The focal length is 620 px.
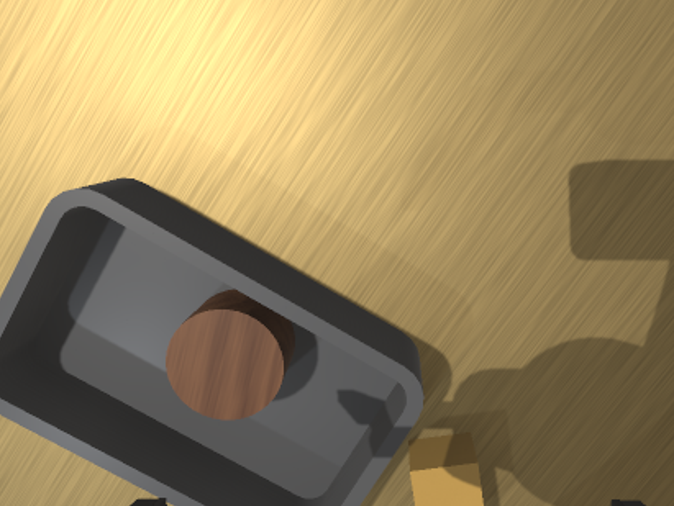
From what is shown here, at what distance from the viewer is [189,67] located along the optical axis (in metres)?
0.244

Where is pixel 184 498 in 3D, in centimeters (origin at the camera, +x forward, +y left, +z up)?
(24.4, 5.7, -9.3)

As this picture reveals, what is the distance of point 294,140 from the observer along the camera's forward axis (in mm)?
246

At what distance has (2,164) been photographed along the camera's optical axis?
10.20 inches

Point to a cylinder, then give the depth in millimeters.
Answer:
(230,356), 236 millimeters

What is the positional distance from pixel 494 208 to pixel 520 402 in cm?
8.5

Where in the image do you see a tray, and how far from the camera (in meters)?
[118,397], 0.274 meters

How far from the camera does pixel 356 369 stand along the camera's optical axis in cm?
26.2

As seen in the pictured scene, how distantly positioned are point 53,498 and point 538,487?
21.6 centimetres

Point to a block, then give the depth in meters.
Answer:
[446, 490], 0.247 meters

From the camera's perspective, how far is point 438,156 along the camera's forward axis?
0.794 feet

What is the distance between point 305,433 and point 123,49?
6.77 inches

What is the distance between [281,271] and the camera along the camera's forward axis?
0.247m

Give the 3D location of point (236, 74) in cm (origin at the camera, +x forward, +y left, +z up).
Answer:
(24.2, 3.8, 6.9)

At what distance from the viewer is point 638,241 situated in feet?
0.793

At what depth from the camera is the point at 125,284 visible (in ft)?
0.861
